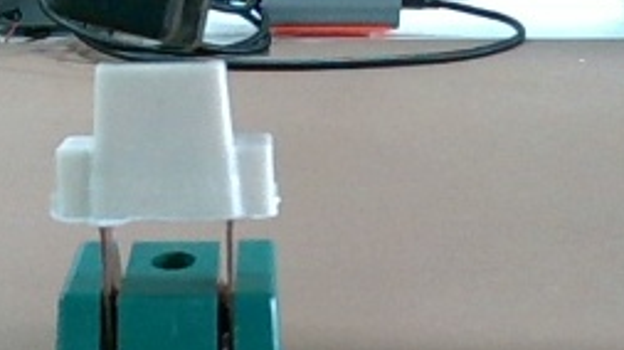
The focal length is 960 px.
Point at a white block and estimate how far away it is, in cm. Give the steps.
Pixel: (164, 146)
Endpoints: (62, 144), (270, 144)
Size in pixels = 270 - 62 = 208 px
True size ~ 3.7 cm
Distance = focal length * true size / size in pixels = 960 * 3.7 / 208 = 17.1 cm
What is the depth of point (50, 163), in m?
0.40
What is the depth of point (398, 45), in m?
0.58
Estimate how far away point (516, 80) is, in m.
0.51
